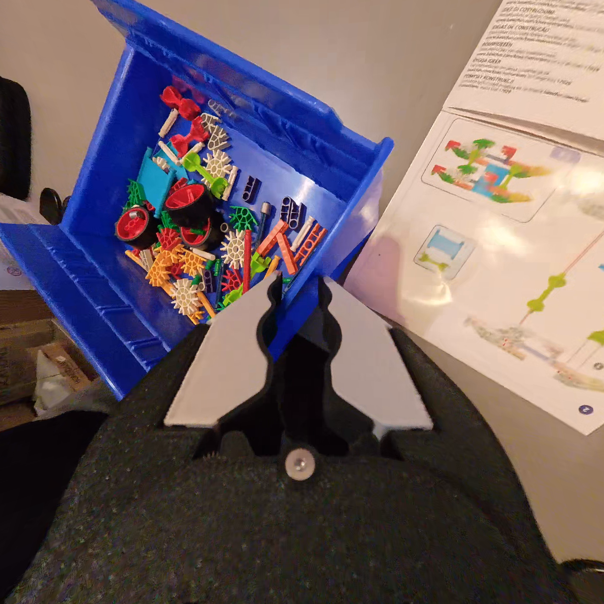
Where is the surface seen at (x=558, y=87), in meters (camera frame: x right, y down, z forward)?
(0.144, -0.121, 0.142)

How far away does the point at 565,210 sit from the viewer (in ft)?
0.49

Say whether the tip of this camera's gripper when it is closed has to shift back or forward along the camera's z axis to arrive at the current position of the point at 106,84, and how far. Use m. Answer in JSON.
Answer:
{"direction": "forward", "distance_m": 0.171}

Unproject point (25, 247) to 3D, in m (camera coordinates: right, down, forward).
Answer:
(-0.241, -0.048, 0.221)

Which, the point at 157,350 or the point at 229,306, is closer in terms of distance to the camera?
the point at 229,306

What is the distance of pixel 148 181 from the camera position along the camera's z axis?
271 mm

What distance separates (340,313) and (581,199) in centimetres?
16.5

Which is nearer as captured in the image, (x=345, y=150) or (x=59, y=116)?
(x=345, y=150)

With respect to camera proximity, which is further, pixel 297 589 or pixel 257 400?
pixel 257 400

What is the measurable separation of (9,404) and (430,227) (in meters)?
3.56

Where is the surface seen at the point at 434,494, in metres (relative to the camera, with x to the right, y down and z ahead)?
(0.025, 0.036, 0.047)

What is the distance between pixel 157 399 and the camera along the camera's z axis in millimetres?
68

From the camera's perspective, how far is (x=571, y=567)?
0.579ft

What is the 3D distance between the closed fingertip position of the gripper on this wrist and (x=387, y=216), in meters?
0.10

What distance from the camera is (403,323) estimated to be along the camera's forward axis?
202 mm

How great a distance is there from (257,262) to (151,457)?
0.18 meters

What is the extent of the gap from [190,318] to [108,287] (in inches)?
3.08

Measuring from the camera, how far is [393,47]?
18.2cm

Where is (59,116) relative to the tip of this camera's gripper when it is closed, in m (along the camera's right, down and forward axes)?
(-0.363, -0.263, 0.226)

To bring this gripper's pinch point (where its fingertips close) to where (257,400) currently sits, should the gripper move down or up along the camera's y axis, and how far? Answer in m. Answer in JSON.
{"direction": "down", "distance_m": 0.041}

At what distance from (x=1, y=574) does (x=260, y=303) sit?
0.30m

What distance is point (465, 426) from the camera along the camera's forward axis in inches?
2.46

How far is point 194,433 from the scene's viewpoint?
2.38 inches

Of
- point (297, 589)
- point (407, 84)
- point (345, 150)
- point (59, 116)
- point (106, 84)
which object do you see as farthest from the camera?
point (59, 116)

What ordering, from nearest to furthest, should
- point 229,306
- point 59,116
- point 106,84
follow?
point 229,306 → point 106,84 → point 59,116

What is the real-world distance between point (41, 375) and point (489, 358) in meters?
2.88

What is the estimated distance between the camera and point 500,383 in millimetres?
180
